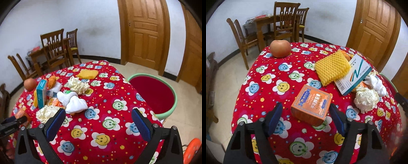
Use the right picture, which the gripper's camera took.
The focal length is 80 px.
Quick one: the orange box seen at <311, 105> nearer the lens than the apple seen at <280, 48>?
Yes
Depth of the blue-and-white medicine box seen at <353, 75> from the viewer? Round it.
14 cm
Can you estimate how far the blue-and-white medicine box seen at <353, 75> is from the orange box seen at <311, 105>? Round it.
11 cm
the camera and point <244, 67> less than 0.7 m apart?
No
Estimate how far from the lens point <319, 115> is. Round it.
9 cm
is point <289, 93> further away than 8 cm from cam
Yes
